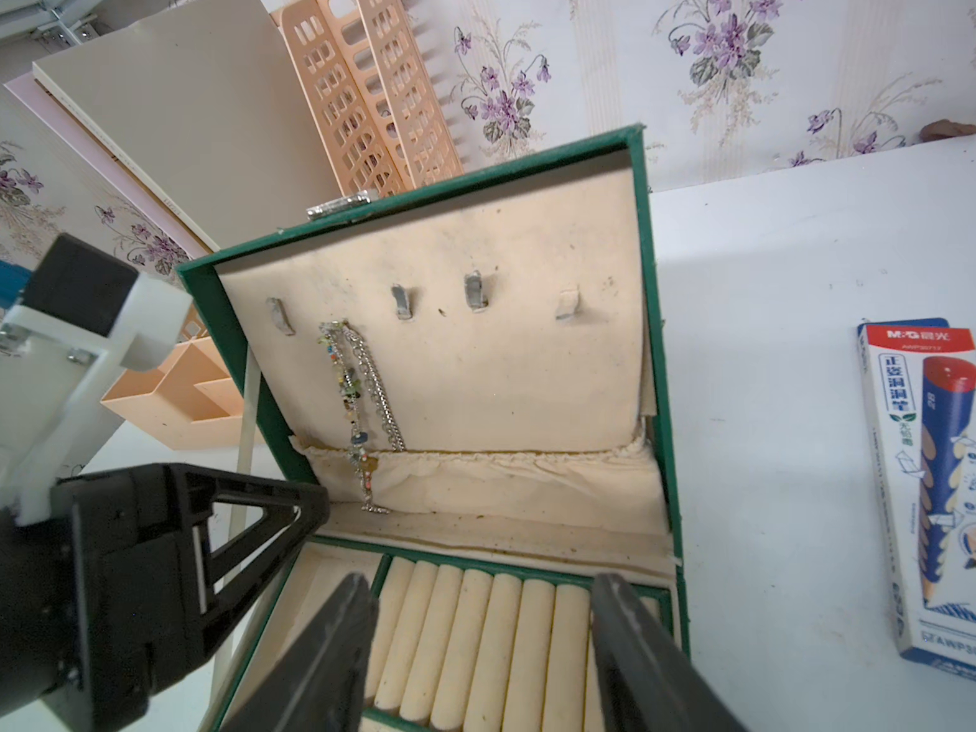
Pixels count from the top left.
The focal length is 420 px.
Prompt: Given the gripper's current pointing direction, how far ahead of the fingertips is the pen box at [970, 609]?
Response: 0.053 m.

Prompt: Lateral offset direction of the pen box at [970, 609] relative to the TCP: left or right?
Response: Right.

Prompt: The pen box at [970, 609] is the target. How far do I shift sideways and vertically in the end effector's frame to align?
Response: Right by 0.209 m; down by 0.081 m.

